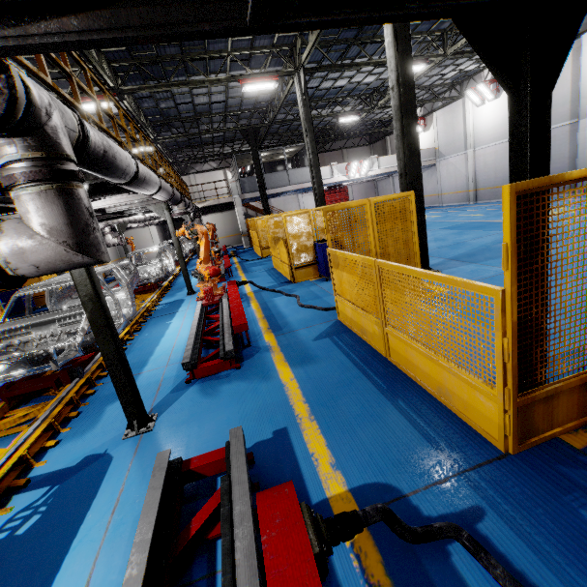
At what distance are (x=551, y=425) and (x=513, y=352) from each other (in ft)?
3.16

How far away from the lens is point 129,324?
27.6 ft

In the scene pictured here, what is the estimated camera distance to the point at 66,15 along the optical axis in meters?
1.58

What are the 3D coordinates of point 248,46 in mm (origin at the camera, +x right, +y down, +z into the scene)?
(-1901, -10394, 12960)

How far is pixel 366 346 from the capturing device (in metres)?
5.06

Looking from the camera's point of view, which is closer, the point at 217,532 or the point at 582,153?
the point at 217,532

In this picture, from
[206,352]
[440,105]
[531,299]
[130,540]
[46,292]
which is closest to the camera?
[531,299]

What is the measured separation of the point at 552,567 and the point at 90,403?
5.78 m

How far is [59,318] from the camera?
593cm

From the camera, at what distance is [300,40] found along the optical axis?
12667mm

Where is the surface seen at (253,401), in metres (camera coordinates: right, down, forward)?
(-0.53, 1.46, 4.19)

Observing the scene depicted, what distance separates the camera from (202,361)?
535 centimetres

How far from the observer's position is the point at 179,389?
4922 mm

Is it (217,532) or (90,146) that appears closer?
(217,532)

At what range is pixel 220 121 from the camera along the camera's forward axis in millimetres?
21841

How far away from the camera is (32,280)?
15.5m

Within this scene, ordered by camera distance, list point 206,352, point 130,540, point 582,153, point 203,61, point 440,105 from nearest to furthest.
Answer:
point 130,540 → point 206,352 → point 203,61 → point 582,153 → point 440,105

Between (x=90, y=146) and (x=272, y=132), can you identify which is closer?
(x=90, y=146)

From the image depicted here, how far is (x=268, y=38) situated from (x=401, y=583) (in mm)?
16349

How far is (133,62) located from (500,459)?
16.4 m

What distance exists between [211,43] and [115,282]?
12193 mm

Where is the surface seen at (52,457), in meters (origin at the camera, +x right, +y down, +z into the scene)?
(-2.98, 2.04, 3.89)

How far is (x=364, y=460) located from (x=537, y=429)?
1.53 metres
